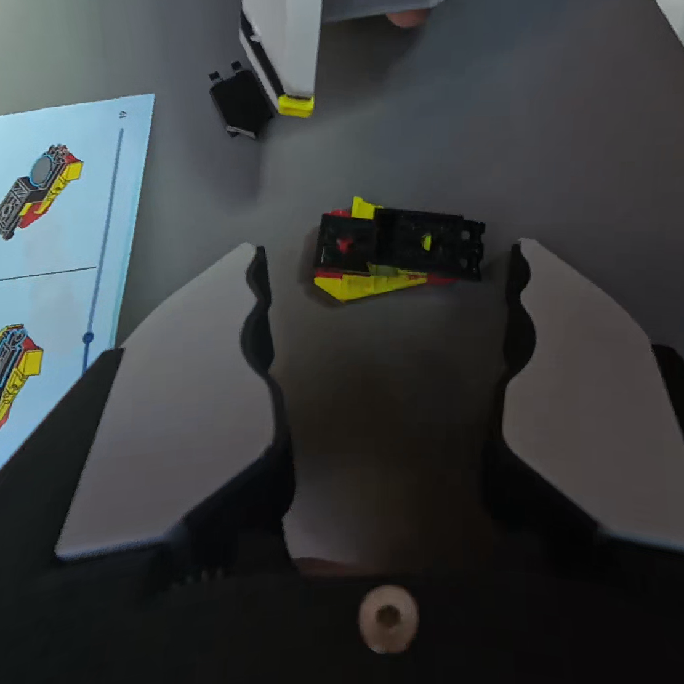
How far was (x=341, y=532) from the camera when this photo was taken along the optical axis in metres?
0.144

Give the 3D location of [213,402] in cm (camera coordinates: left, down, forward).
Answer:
(1.9, 0.9, 8.2)

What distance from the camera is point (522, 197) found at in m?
0.141

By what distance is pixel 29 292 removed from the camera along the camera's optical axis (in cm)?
15.8

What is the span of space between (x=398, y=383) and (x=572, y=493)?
0.263ft

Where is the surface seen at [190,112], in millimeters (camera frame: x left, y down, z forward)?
(51, -80, 168)

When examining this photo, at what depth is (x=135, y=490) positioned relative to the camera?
71 mm

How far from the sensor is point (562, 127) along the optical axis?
0.140 m

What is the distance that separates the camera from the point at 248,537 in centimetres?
6.4

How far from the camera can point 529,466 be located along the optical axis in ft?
0.226

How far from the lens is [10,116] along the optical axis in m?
0.183

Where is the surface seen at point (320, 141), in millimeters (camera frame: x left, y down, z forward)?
(6, -67, 157)

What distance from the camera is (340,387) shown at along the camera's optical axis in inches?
5.81

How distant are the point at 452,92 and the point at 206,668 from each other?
0.508 feet
